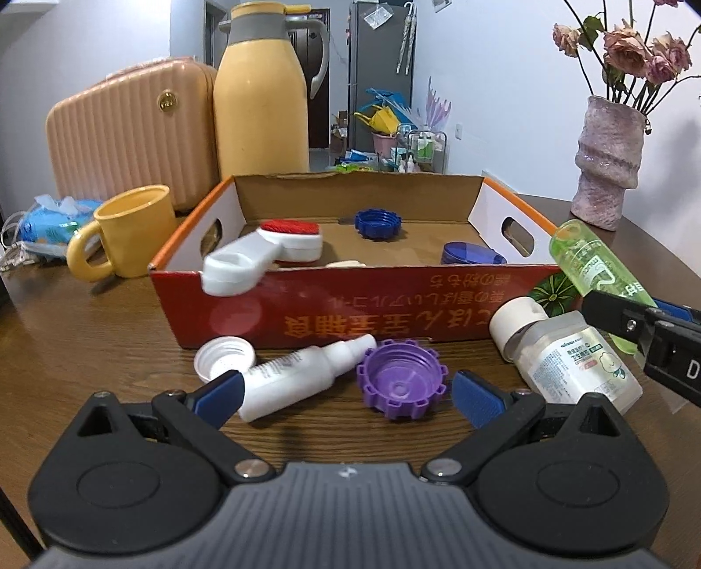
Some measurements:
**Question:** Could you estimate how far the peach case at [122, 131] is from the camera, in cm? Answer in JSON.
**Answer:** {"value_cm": 35.0}

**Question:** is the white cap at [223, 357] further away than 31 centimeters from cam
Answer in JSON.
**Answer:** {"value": false}

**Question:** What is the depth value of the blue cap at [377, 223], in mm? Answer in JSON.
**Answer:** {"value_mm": 383}

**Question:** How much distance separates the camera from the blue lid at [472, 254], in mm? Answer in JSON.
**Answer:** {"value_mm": 298}

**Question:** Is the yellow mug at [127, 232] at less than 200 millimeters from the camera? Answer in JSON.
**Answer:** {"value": false}

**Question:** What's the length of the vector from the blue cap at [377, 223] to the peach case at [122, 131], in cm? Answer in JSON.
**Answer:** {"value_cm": 38.9}

